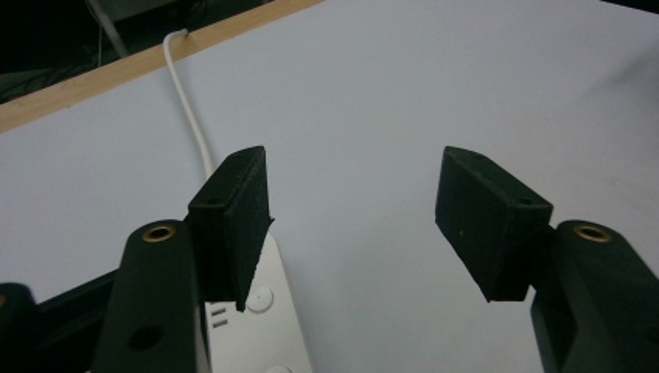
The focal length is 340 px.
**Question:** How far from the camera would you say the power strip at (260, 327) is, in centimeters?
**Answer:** 17.4

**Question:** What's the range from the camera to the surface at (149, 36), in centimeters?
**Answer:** 157.2

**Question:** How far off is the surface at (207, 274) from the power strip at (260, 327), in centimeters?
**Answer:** 10.8

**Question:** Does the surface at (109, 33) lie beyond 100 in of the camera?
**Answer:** no

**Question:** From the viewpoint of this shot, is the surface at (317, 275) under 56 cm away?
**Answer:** yes

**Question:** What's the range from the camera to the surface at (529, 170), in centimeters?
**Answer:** 27.4

